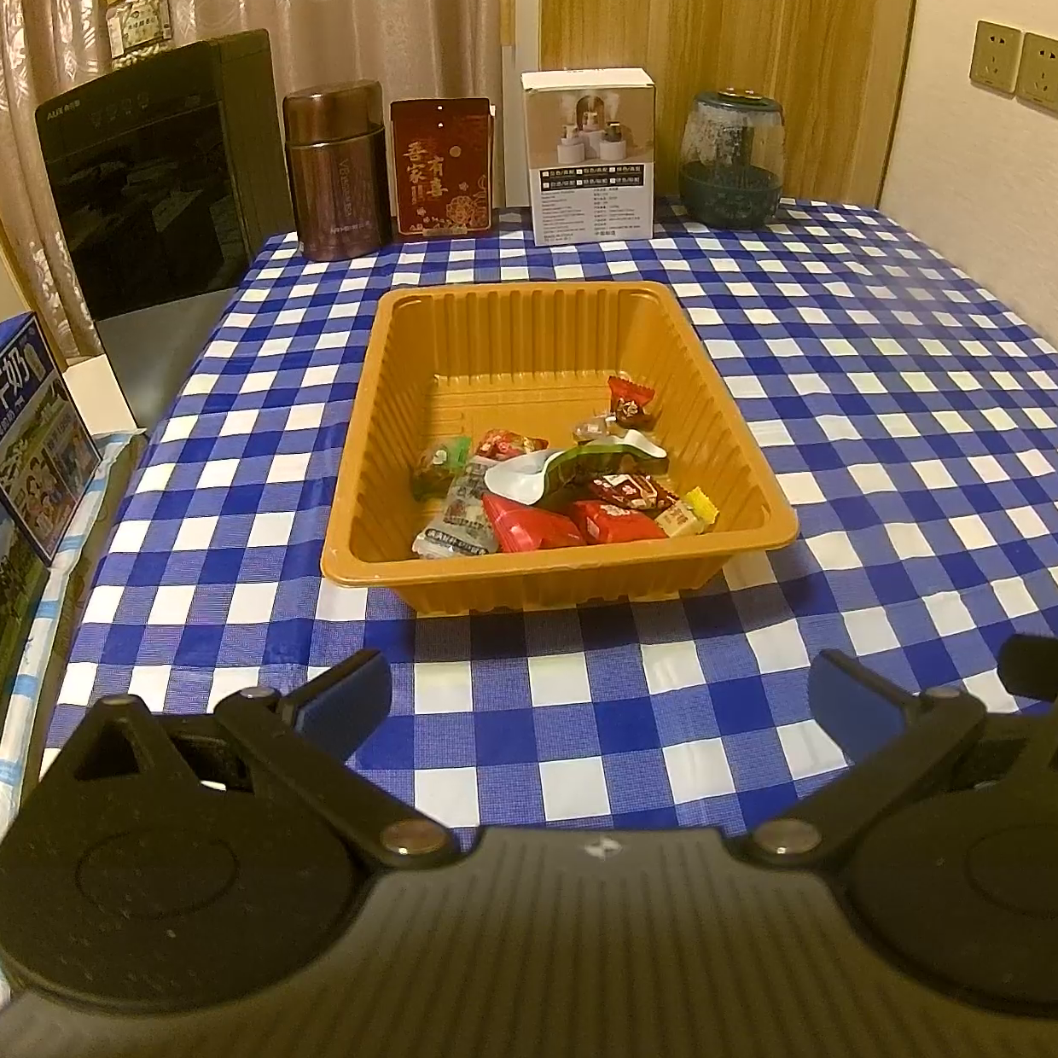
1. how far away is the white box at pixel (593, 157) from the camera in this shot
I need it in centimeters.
59.1 centimeters.
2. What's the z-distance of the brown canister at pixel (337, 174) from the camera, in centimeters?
56.3 centimeters.
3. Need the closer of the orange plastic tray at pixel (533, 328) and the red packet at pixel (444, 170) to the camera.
The orange plastic tray.
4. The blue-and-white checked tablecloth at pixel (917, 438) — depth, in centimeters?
43.0 centimeters.
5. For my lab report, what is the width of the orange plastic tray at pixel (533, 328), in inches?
8.4 inches.
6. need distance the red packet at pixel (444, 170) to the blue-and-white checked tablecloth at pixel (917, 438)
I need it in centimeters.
53.4 centimeters.
